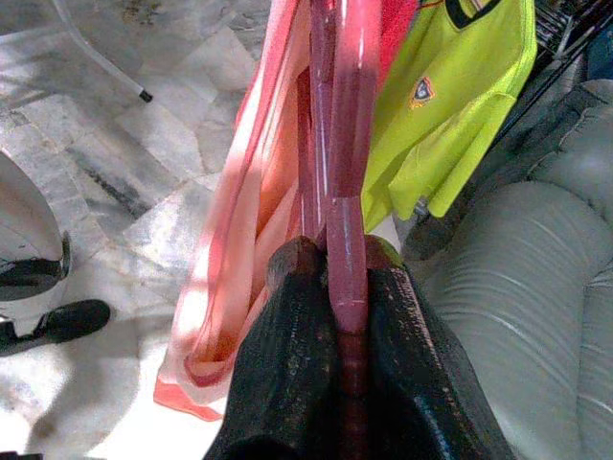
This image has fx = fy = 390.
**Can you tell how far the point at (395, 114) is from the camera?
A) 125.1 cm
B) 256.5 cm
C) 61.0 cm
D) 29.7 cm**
C) 61.0 cm

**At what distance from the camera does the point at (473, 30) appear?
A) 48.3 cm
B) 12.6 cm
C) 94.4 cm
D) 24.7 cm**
A) 48.3 cm

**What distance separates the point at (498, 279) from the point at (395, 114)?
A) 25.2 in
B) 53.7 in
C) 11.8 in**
C) 11.8 in

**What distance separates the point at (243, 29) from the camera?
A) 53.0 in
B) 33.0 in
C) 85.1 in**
A) 53.0 in

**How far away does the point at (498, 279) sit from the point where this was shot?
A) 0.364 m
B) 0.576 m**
B) 0.576 m

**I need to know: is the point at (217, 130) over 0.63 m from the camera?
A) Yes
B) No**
A) Yes

